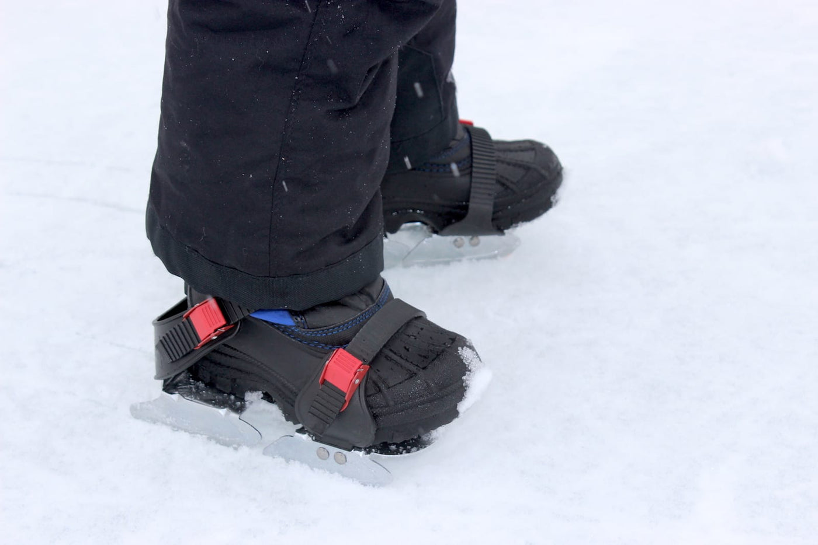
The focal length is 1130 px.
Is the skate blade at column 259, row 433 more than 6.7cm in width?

No

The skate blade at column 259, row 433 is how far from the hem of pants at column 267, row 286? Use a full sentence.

The estimated distance from the skate blade at column 259, row 433 to the hem of pants at column 267, row 286 is 10cm.

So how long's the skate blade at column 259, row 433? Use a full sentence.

The longest visible dimension of the skate blade at column 259, row 433 is 17cm.

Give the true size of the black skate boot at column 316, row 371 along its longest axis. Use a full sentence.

The object referred to as the black skate boot at column 316, row 371 is roughly 19cm long.

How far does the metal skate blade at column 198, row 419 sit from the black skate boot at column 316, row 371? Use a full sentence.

The direct distance between the black skate boot at column 316, row 371 and the metal skate blade at column 198, row 419 works out to 9cm.

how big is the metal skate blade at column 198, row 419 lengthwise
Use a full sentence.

The length of the metal skate blade at column 198, row 419 is about 8cm.

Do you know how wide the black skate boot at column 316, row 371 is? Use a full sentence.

A grasp on the black skate boot at column 316, row 371 requires a jaw opening of about 10cm.

